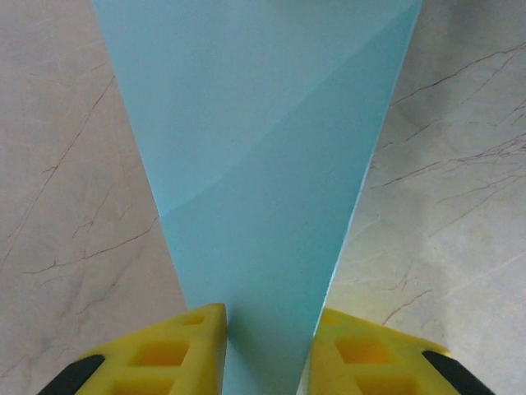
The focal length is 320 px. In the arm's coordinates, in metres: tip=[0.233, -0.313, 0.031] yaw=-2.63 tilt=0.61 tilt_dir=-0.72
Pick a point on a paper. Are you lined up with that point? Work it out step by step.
Paper: at (256, 99)
Where the gripper would land if lowered straight down: (268, 312)
Gap right in the picture ≈ -0.002 m
Gap up in the picture ≈ 0.071 m
Picture right, in the arm's axes = (cos(yaw), sin(yaw)) = (cos(-2.63), sin(-2.63)) = (-0.872, -0.490)
Picture up, in the arm's axes = (-sin(yaw), cos(yaw)) = (0.490, -0.872)
Move = gap right × picture right + gap up × picture up = -0.002 × (-0.872, -0.490) + 0.071 × (0.490, -0.872) = (0.037, -0.061) m
Goal = tip + move = (0.233, -0.313) + (0.037, -0.061) = (0.270, -0.374) m
Length of the move = √(0.037² + (-0.061)²) = 0.071 m
Lined up (within 0.02 m)? 0.071 ≥ 0.02, so no
